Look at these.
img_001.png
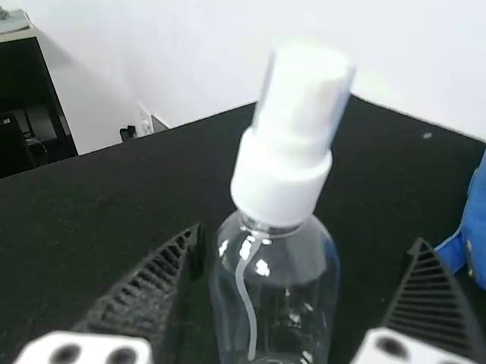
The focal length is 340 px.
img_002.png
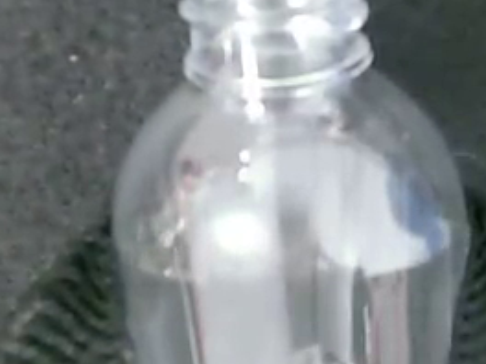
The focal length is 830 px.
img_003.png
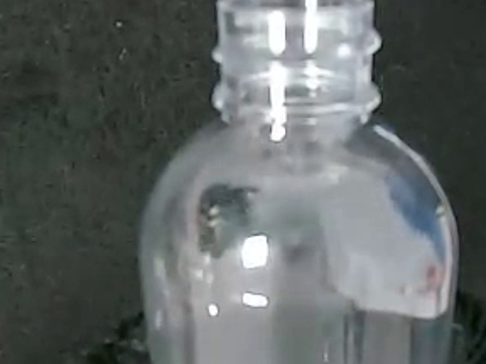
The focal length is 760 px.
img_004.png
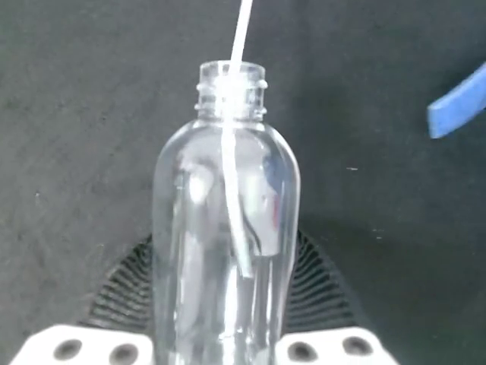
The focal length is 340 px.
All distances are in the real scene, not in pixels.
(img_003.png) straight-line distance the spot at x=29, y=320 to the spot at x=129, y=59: 7 cm
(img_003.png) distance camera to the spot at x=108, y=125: 18 cm
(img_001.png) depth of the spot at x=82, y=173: 29 cm
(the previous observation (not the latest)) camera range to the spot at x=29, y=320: 19 cm
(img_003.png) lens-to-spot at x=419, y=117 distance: 18 cm
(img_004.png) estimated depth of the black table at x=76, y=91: 14 cm
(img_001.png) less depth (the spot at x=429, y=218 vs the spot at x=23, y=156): The spot at x=429, y=218
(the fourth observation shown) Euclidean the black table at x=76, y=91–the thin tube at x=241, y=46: 7 cm
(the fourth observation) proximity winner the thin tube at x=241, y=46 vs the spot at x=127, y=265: The spot at x=127, y=265
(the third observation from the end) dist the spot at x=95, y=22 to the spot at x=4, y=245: 4 cm
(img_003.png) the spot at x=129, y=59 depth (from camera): 18 cm
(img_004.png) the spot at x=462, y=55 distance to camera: 12 cm
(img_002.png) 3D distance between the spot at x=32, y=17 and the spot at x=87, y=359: 5 cm
